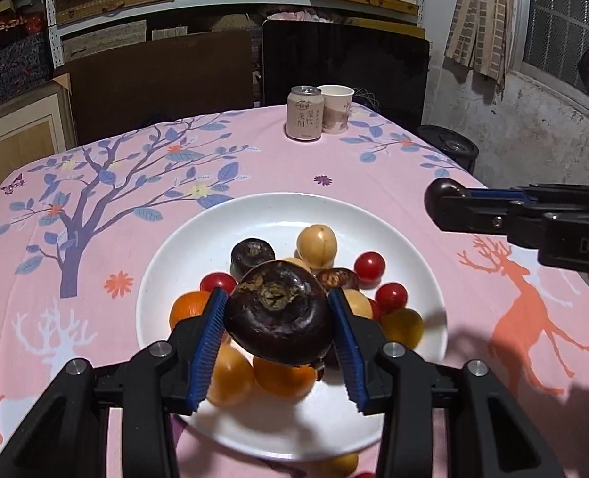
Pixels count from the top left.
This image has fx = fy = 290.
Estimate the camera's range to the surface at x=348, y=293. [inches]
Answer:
~7.8in
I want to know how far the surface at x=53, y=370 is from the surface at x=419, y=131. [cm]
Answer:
~169.1cm
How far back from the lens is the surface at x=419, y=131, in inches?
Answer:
~55.6in
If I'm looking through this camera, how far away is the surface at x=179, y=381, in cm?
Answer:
~6.8cm
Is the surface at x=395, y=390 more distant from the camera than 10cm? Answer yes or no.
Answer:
no
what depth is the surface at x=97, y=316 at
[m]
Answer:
~0.222m
